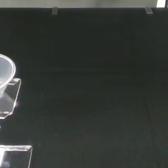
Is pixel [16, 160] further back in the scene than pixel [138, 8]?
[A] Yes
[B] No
[B]
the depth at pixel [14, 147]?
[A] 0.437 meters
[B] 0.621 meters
[B]
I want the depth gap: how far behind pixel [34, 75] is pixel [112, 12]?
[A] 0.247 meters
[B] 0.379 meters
[A]
